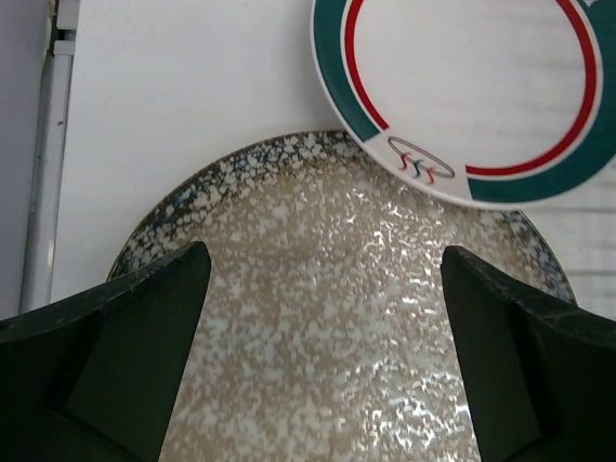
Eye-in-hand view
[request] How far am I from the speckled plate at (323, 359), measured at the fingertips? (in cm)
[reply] 11.8 cm.
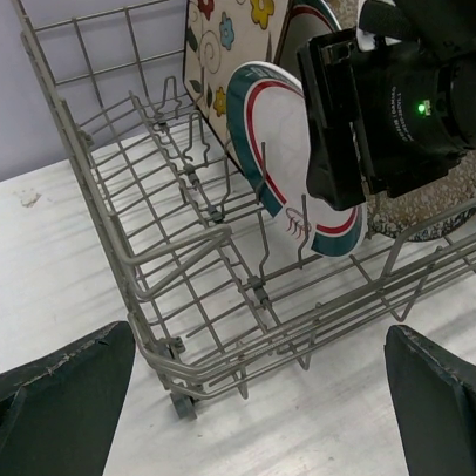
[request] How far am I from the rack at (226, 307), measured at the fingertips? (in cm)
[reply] 35.0 cm.
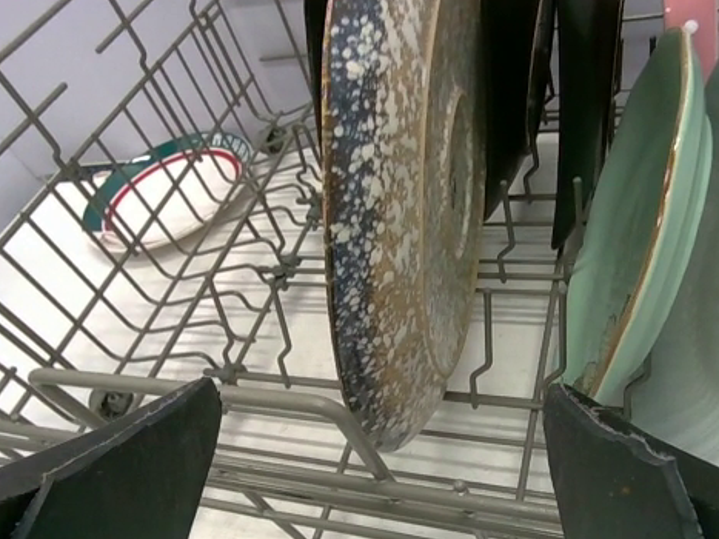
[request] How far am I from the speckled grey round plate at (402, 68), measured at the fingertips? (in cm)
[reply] 10.9 cm.
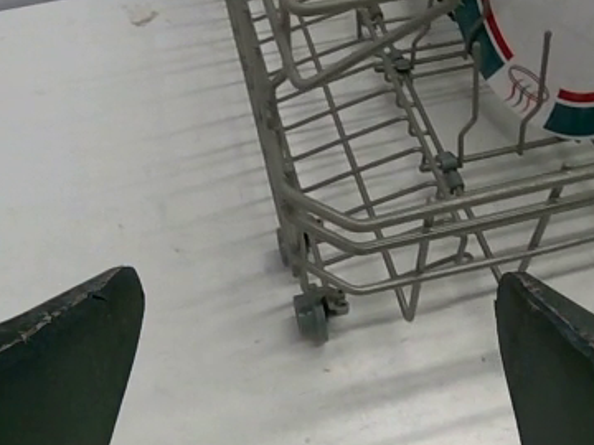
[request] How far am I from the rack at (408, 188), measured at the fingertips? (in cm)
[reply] 32.0 cm.
